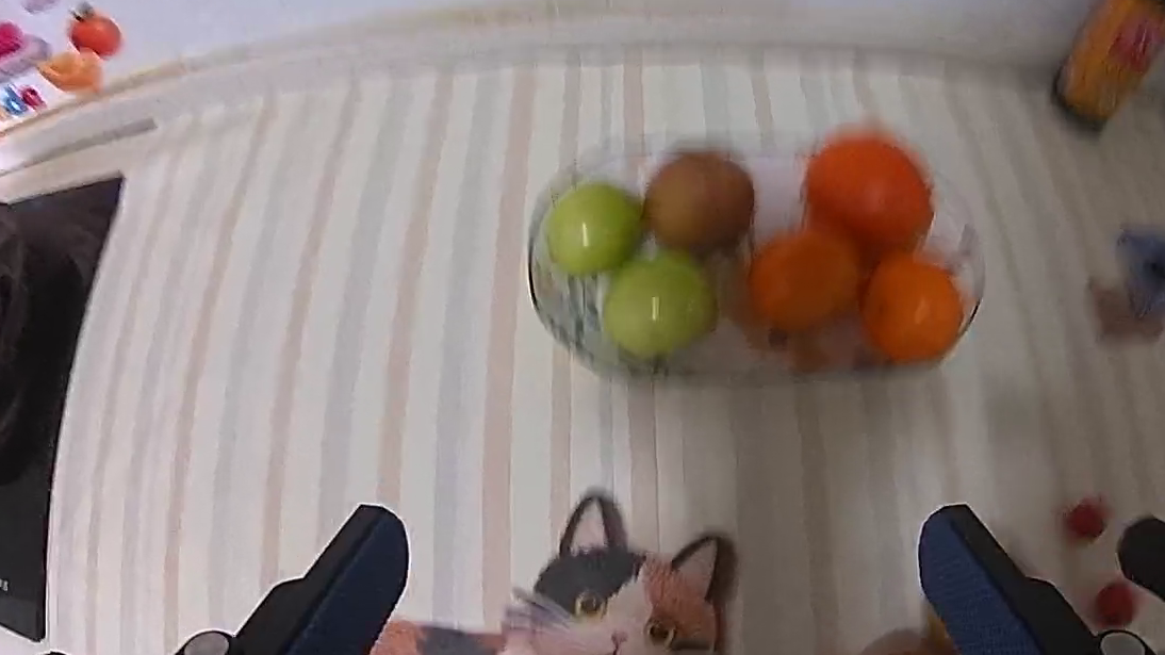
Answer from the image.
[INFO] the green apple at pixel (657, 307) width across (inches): 2
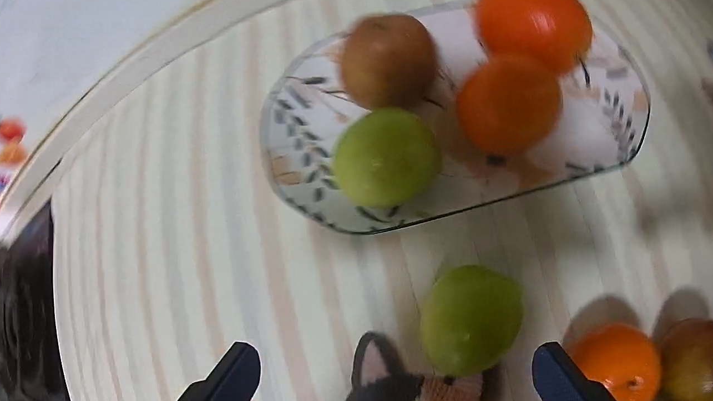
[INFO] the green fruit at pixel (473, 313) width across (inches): 2
